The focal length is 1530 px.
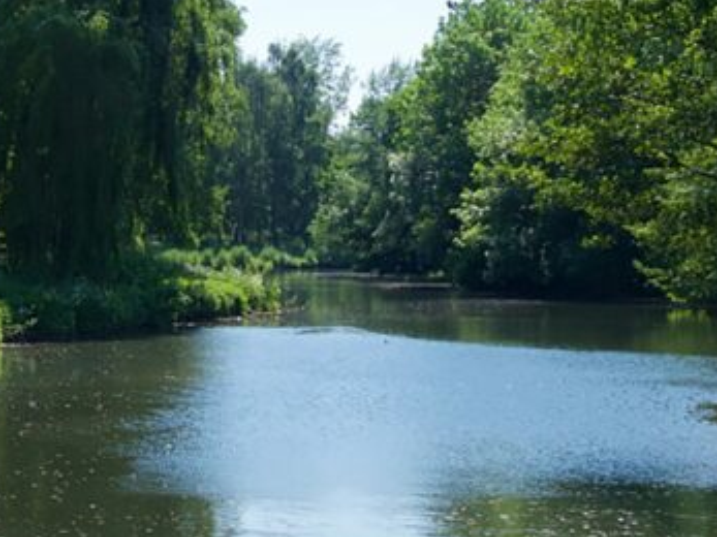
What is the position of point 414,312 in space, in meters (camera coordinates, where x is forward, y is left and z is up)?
(56.26, -2.03, -1.61)

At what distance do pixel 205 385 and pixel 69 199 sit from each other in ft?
36.3

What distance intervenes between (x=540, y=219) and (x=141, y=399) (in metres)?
40.7

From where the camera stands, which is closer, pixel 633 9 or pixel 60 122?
pixel 633 9

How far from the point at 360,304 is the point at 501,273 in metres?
8.91

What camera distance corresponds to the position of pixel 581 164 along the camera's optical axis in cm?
2472

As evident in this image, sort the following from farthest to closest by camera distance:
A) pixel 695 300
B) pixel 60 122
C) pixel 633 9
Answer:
pixel 695 300
pixel 60 122
pixel 633 9

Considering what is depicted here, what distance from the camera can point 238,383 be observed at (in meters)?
30.8

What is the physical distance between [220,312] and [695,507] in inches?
1271

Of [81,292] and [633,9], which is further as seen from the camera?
[81,292]

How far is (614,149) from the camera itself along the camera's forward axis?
24678 mm

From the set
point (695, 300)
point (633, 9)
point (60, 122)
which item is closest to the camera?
point (633, 9)

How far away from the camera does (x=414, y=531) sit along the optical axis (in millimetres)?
16312

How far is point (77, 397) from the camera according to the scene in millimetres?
27622

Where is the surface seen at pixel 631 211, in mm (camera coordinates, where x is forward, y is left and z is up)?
(25335, -4489, 949)

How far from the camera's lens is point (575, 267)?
64822 mm

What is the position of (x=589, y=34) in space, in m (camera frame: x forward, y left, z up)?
(23.85, -3.61, 3.67)

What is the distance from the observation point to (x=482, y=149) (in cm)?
6606

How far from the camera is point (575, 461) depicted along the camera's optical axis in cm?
2140

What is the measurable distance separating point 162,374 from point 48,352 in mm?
5365

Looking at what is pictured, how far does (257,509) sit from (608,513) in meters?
3.98

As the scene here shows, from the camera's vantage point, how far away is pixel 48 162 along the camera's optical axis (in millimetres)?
39302
